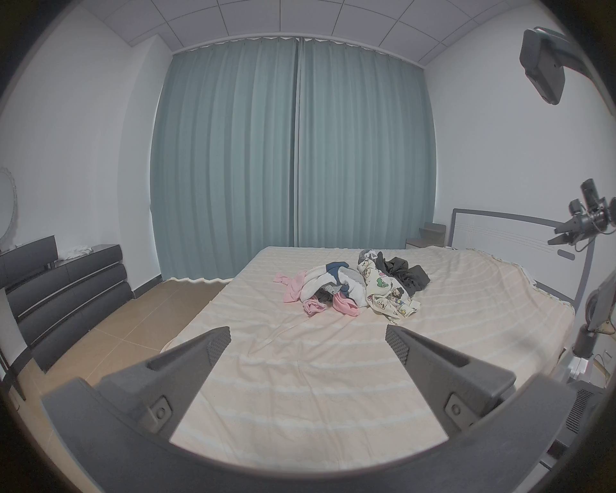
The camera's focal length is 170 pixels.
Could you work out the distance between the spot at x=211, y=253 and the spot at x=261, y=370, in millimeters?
1606
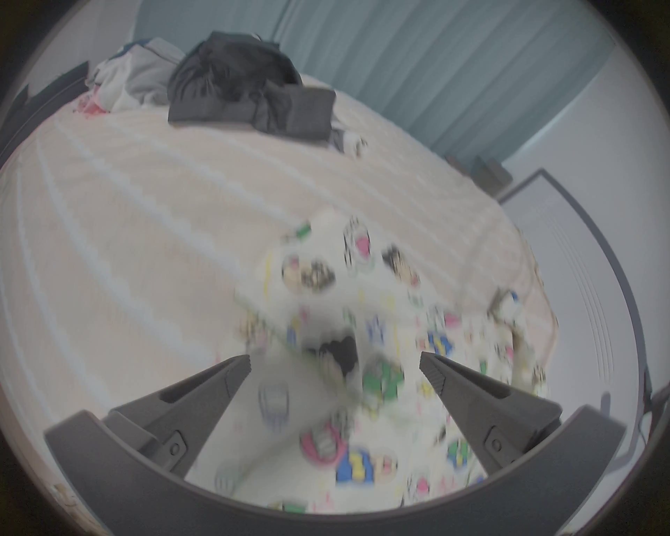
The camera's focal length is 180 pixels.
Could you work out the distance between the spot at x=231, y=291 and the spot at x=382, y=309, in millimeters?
135
